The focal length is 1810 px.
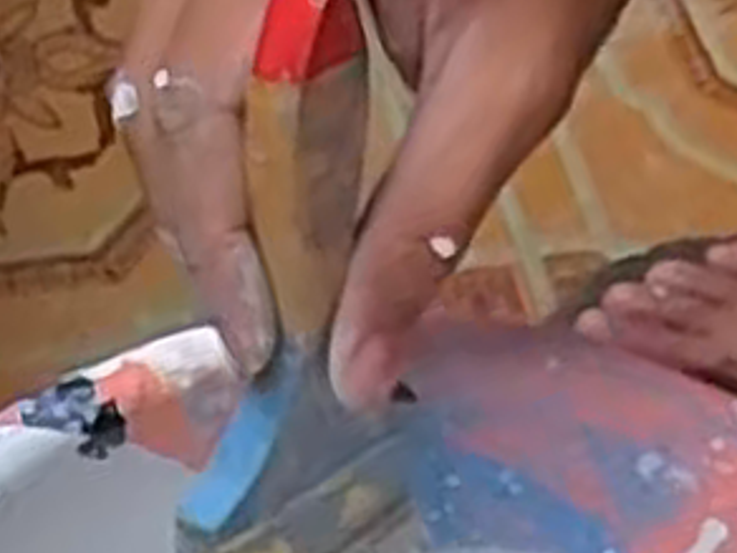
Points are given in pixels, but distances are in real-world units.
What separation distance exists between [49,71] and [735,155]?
0.893ft

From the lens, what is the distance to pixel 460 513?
1.538 feet

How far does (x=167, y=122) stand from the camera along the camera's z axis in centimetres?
32.0

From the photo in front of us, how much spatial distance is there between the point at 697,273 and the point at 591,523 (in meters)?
0.233

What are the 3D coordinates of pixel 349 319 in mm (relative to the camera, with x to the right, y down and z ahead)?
(-4, 8, 334)

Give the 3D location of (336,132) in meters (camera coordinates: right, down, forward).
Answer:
(-0.005, -0.025, 0.314)

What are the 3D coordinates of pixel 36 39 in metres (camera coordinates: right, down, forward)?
(-0.134, -0.097, 0.724)

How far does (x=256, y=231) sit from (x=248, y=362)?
2.6 centimetres

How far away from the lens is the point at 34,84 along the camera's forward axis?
0.709m

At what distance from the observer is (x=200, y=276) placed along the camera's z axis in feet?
1.080

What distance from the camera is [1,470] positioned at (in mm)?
391

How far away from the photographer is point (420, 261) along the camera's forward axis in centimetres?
33.4

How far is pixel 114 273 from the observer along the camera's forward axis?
2.184 feet

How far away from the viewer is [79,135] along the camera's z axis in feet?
2.282

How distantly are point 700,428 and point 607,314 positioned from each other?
0.228 m

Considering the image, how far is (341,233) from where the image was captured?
326mm

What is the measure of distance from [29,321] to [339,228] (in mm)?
342

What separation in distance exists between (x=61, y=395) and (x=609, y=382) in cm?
12.7
